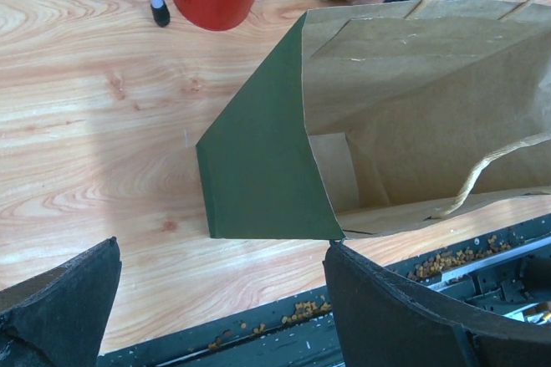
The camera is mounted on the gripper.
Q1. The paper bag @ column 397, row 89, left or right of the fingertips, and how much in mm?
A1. right by 157

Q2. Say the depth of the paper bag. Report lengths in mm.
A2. 327

